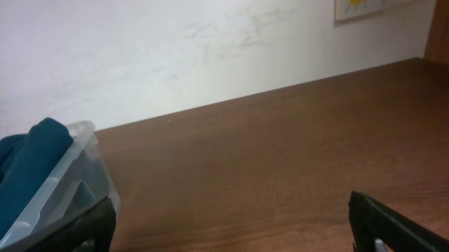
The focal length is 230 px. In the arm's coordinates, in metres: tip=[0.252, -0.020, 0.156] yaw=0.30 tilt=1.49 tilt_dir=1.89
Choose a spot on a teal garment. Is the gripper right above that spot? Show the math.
Teal garment: pixel (33, 150)
Where the gripper would land: below the image
Gap right in the image ≈ -0.193 m
Gap up in the image ≈ 0.113 m
Image right, in the arm's axes = (cos(yaw), sin(yaw)) = (cos(0.30), sin(0.30)) = (0.955, 0.296)
Image up, in the arm's axes = (-sin(yaw), cos(yaw)) = (-0.296, 0.955)
Move = gap right × image right + gap up × image up = -0.193 × (0.955, 0.296) + 0.113 × (-0.296, 0.955) = (-0.218, 0.051) m
Goal = tip + move = (0.252, -0.020) + (-0.218, 0.051) = (0.034, 0.031) m
Length of the move = √((-0.218)² + 0.051²) = 0.224 m
Lined up (within 0.02 m)? 0.224 ≥ 0.02, so no
